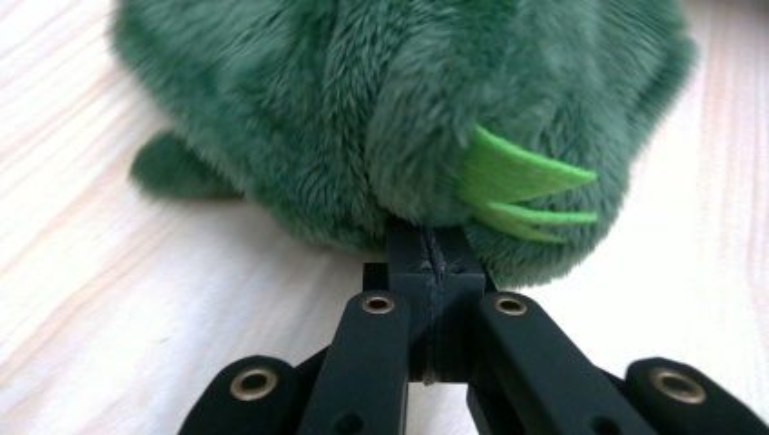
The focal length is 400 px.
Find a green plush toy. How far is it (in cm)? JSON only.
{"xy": [430, 113], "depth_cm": 8.5}
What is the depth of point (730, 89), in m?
0.175
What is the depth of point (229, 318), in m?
0.109
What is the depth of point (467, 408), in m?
0.104
